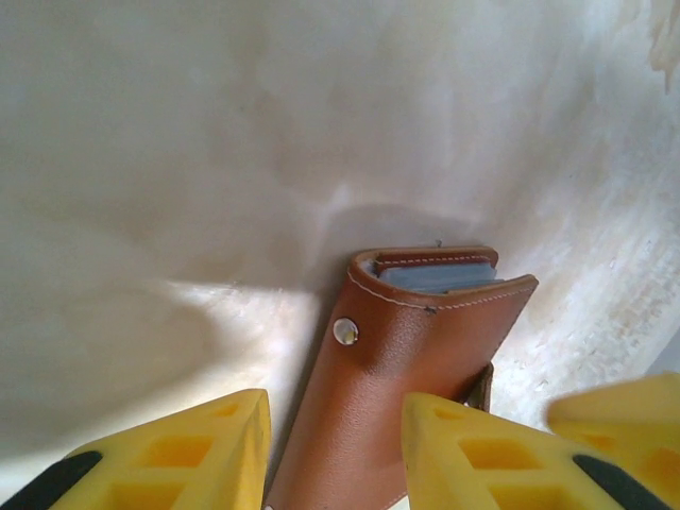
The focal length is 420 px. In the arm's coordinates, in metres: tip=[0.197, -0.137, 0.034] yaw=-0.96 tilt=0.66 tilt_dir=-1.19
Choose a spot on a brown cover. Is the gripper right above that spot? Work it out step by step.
Brown cover: at (423, 342)
Going straight down, the gripper lands at: (282, 348)
Gap right in the picture ≈ 0.028 m
Gap up in the picture ≈ 0.005 m
Picture right, in the arm's axes = (cos(yaw), sin(yaw)) = (cos(-0.96), sin(-0.96)) = (0.574, -0.819)
Picture up, in the arm's axes = (-sin(yaw), cos(yaw)) = (0.819, 0.574)
Move = gap right × picture right + gap up × picture up = 0.028 × (0.574, -0.819) + 0.005 × (0.819, 0.574) = (0.020, -0.020) m
New position = tip + move = (0.197, -0.137) + (0.020, -0.020) = (0.217, -0.157) m
Distance to move = √(0.020² + (-0.020)²) = 0.028 m
Lined up (within 0.02 m)? 0.028 ≥ 0.02, so no
